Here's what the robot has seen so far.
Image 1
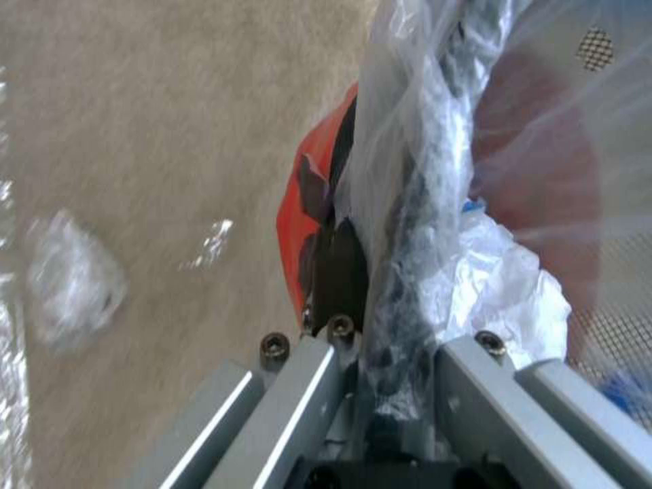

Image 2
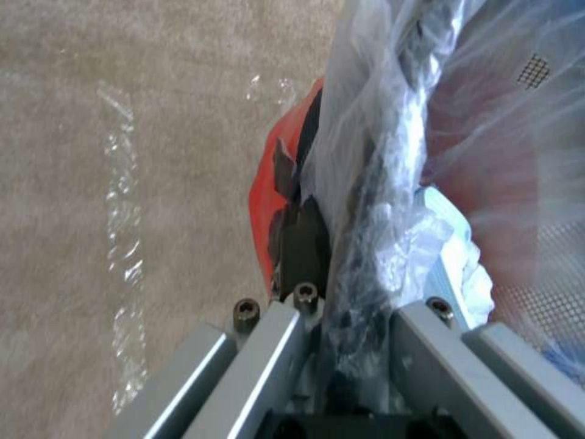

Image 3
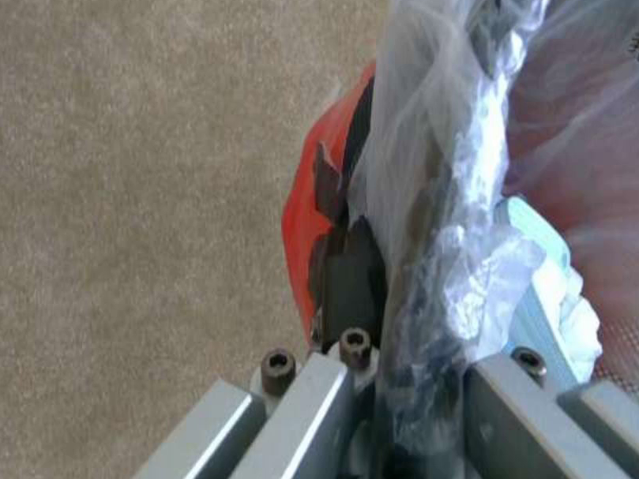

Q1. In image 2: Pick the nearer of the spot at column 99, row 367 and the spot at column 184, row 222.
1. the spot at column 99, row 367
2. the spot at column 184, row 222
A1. 1

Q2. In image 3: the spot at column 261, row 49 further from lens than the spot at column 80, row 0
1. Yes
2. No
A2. 1

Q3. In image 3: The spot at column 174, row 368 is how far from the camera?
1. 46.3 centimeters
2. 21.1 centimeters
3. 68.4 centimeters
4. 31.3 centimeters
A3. 1

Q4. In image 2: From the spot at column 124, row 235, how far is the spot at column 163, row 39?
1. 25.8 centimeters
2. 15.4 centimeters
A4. 1

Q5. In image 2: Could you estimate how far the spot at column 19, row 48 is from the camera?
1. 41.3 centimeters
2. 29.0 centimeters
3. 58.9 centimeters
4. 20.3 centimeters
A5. 1

